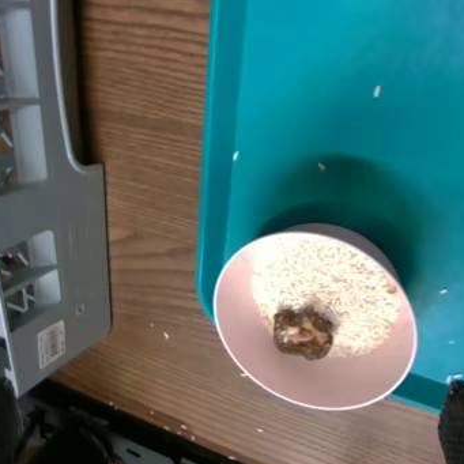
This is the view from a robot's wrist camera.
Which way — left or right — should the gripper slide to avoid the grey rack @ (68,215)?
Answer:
right
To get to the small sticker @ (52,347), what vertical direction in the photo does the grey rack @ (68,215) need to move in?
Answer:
down
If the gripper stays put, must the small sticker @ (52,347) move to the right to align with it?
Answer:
yep
